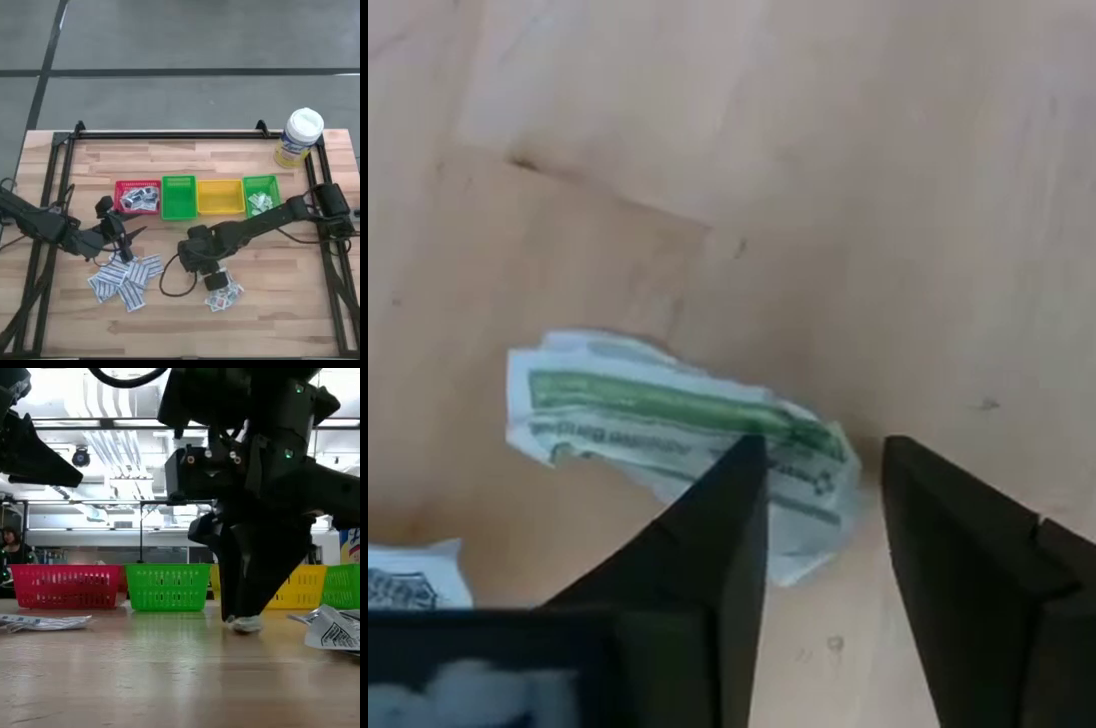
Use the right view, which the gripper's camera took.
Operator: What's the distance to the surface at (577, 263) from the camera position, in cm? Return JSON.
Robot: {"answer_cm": 10.9}
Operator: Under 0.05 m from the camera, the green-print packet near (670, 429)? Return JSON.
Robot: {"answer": false}
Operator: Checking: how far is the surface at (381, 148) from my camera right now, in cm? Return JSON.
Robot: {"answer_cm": 10.8}
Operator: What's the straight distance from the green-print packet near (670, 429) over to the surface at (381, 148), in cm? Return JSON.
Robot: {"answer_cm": 6.4}
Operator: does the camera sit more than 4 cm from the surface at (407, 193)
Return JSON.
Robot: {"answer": true}
